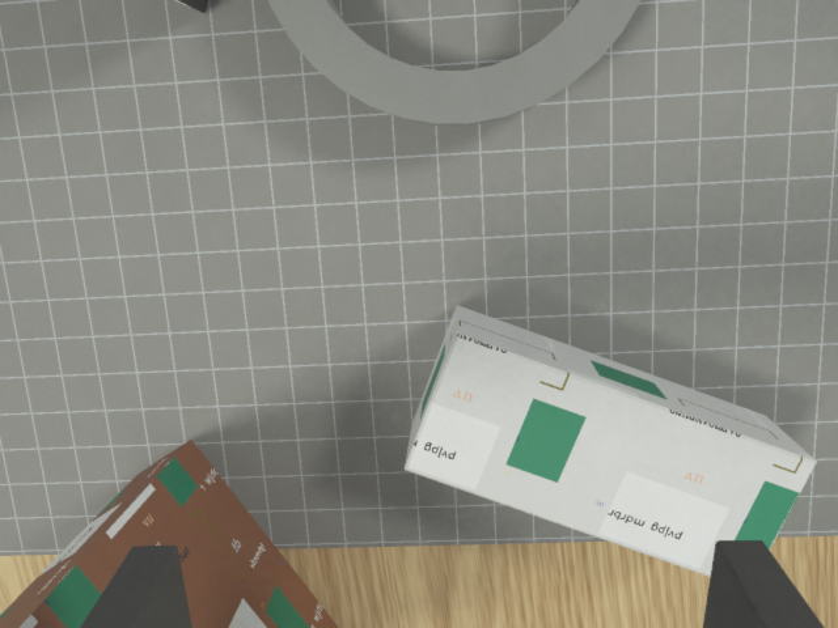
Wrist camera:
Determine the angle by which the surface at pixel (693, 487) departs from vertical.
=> 90°.
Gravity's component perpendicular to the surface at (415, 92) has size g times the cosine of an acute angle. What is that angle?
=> 0°.
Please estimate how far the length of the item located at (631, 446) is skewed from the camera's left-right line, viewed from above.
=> 19°.
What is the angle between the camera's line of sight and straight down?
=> 14°.
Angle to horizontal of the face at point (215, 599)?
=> 90°.
